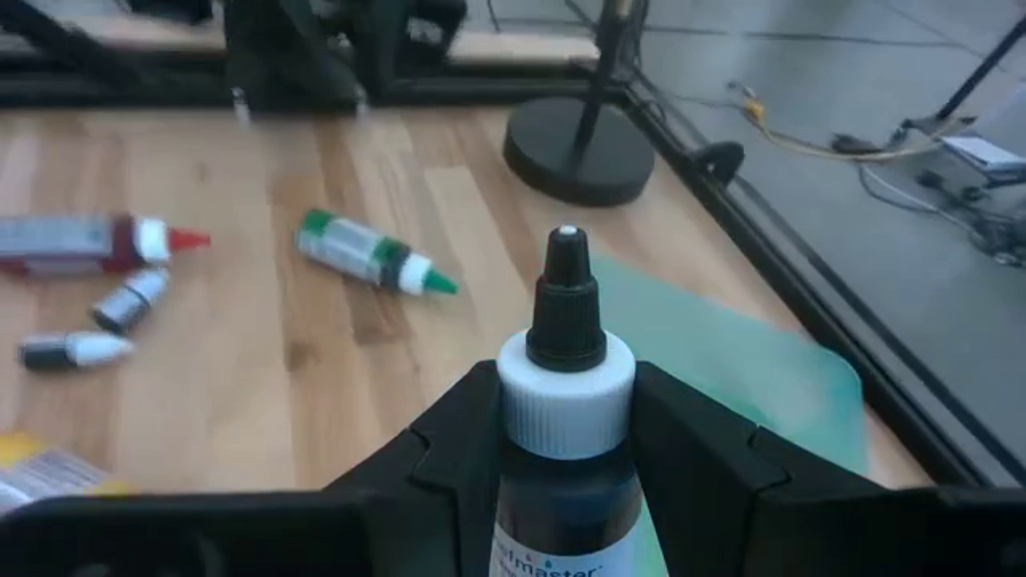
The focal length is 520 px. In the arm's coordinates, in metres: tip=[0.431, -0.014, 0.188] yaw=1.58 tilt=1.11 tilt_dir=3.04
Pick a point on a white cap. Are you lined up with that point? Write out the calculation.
White cap: pixel (565, 385)
Where the gripper would land if lowered vertically: (564, 380)
Gap right in the picture ≈ -0.004 m
Gap up in the picture ≈ -0.010 m
Picture right, in the arm's axes = (cos(yaw), sin(yaw)) = (cos(1.58), sin(1.58)) = (-0.009, 1.000)
Picture up, in the arm's axes = (-sin(yaw), cos(yaw)) = (-1.000, -0.009)
Move = gap right · picture right + gap up · picture up = -0.004 · (-0.009, 1.000) + (-0.010) · (-1.000, -0.009) = (0.010, -0.004) m
Target = tip + move = (0.431, -0.014) + (0.010, -0.004) = (0.441, -0.018) m
Length of the move = √(0.010² + (-0.004)²) = 0.011 m
Lined up (within 0.02 m)? 0.011 < 0.02, so yes
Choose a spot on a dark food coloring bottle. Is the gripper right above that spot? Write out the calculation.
Dark food coloring bottle: pixel (563, 465)
Where the gripper would land if lowered vertically: (564, 380)
Gap right in the picture ≈ -0.002 m
Gap up in the picture ≈ -0.020 m
Picture right, in the arm's axes = (cos(yaw), sin(yaw)) = (cos(1.58), sin(1.58)) = (-0.009, 1.000)
Picture up, in the arm's axes = (-sin(yaw), cos(yaw)) = (-1.000, -0.009)
Move = gap right · picture right + gap up · picture up = -0.002 · (-0.009, 1.000) + (-0.020) · (-1.000, -0.009) = (0.020, -0.002) m
Target = tip + move = (0.431, -0.014) + (0.020, -0.002) = (0.451, -0.016) m
Length of the move = √(0.020² + (-0.002)²) = 0.02010 m
Lined up (within 0.02 m)? 0.02010 ≥ 0.02, so no
